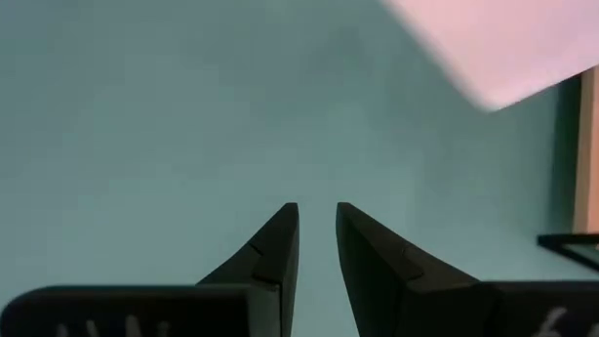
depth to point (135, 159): 0.235 m.
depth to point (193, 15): 0.275 m.
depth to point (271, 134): 0.268 m.
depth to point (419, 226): 0.282 m.
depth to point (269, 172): 0.259 m.
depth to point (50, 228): 0.212 m.
